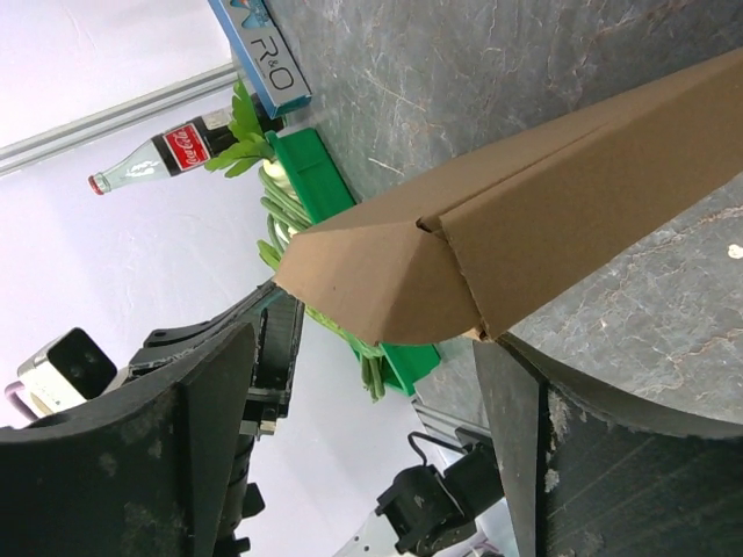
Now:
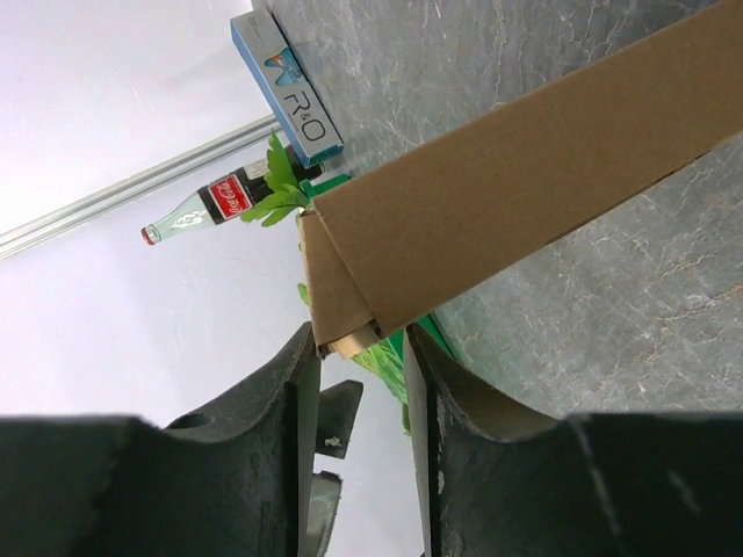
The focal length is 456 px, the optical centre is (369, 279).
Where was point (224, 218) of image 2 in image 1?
[181, 169]
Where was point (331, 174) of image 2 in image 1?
[296, 128]
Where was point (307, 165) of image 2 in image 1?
[273, 115]
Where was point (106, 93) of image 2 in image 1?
[43, 22]
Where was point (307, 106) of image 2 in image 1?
[274, 52]
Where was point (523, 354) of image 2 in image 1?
hidden
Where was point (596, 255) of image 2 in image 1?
hidden
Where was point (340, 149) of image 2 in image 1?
[308, 100]
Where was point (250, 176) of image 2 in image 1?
[209, 126]
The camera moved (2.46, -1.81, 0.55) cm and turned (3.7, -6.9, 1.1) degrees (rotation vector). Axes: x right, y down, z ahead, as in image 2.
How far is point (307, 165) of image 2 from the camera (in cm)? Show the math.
Same point in image 1: (273, 115)
Lens distortion: small
Corrected for the turn = (273, 115) rotated by (-3.7, 6.9, -1.1) degrees = (328, 151)
Parallax in x = 328 - 307 = 21 px
Pixels from centre = 328 - 369 = -41 px
Depth = (focal length * move right - pixels from centre * move ahead) / parallax = (456 * 2.46 - (-41) * 0.55) / 21 = (1121.76 - (-22.55)) / 21 = 1144.31 / 21 = 54.5 cm
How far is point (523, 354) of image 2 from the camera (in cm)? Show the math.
Same point in image 1: hidden, so can't triangulate
Depth by eye ~ 36.2 cm
